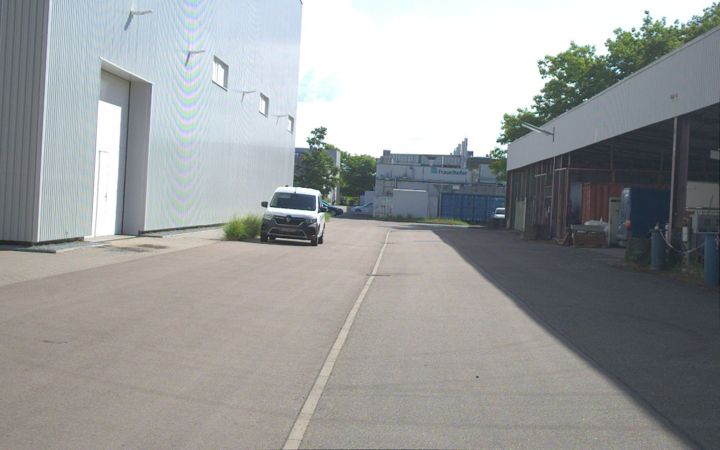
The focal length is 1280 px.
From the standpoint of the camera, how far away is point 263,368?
11.6 m

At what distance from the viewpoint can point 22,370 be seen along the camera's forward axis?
10.4 metres

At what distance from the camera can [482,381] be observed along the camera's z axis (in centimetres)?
1121

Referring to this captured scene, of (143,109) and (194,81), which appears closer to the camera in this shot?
(143,109)

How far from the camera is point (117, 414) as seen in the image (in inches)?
350

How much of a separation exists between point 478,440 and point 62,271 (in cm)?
1358

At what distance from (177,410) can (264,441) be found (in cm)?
112

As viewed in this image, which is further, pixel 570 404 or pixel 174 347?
pixel 174 347

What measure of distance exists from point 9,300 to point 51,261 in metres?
7.71

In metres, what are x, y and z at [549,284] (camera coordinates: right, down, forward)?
(3.74, 1.25, 25.13)

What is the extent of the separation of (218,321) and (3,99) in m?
13.0

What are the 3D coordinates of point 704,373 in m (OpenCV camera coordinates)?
(3.25, 1.43, 12.04)

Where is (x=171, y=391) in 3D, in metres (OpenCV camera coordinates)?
(-1.43, 1.31, 9.93)

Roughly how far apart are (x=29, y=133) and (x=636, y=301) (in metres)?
12.8

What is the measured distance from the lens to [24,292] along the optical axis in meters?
16.7

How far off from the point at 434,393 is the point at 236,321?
16.8 feet

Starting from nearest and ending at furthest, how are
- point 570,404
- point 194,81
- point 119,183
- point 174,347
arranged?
point 570,404
point 174,347
point 119,183
point 194,81

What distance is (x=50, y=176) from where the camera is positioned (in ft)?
86.0

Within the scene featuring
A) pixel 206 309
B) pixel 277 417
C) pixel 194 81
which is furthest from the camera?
pixel 194 81

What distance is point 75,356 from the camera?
11.3m

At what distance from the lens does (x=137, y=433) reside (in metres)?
8.28

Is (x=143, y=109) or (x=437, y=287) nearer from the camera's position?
(x=437, y=287)

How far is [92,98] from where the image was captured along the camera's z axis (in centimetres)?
2919
